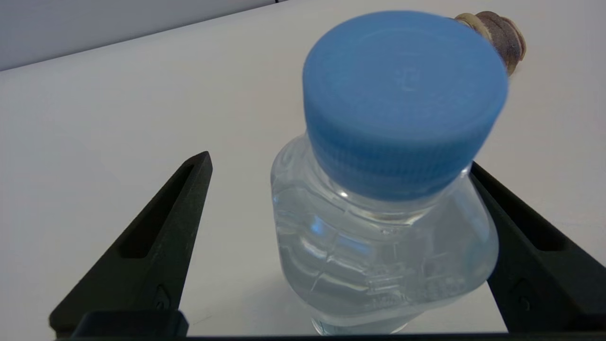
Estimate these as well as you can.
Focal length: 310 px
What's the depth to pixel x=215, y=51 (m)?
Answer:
Around 0.330 meters.
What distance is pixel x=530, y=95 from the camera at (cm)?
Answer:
Around 26.6 centimeters.
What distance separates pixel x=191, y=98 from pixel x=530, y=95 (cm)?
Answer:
Around 30.9 centimeters.
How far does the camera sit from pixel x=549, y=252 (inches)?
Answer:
Around 2.9 inches.
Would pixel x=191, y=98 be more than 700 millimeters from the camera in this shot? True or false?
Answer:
False.
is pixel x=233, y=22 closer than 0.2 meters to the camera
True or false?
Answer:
False.
